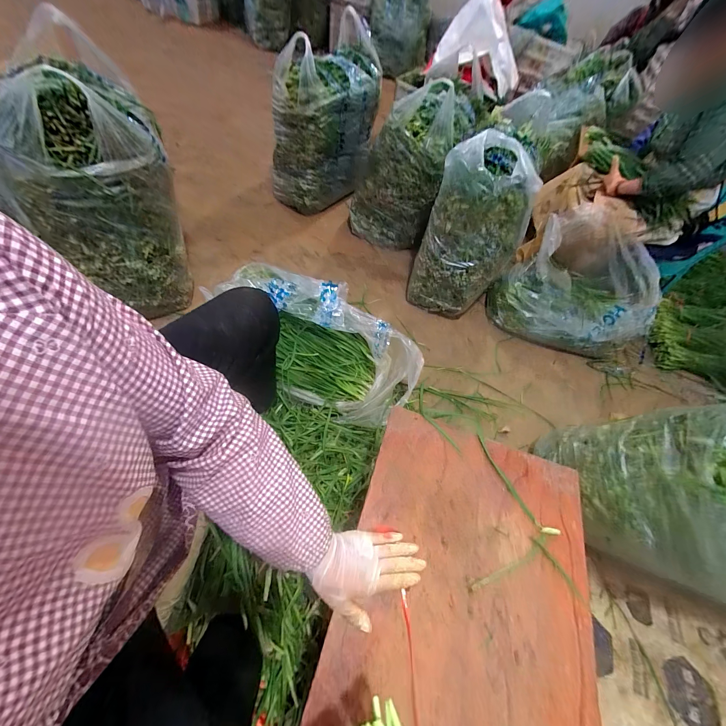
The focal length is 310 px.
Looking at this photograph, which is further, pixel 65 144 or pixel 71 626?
pixel 65 144

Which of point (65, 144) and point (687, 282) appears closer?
point (65, 144)

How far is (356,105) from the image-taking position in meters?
1.275

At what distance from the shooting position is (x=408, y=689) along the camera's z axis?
1.317ft

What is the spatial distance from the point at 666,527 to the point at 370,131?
1.795 metres

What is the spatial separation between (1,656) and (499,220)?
4.208ft

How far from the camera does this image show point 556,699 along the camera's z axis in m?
0.418

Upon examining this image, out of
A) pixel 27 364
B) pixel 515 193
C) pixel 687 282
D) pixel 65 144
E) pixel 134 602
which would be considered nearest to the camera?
pixel 27 364

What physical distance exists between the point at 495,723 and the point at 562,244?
1.527 meters

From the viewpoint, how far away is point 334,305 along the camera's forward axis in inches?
36.63

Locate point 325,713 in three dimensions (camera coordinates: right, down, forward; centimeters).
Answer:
(-4.7, 43.3, 37.9)

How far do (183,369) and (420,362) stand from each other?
68.6 centimetres

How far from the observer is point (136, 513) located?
25.6 cm

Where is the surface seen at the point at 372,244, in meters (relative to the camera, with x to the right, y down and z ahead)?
(0.050, -0.616, 1.587)

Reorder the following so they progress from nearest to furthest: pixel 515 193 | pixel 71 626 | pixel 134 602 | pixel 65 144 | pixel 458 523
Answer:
pixel 71 626 → pixel 134 602 → pixel 458 523 → pixel 65 144 → pixel 515 193

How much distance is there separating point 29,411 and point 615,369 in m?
1.760

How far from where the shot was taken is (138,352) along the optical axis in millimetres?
250

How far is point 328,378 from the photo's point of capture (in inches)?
35.26

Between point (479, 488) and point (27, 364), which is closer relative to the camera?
point (27, 364)

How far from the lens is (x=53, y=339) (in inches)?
7.14

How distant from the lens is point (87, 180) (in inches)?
27.72

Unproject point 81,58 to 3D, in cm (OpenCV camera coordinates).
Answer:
(-75.9, -82.1, 82.6)

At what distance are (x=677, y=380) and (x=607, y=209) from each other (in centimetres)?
85.3
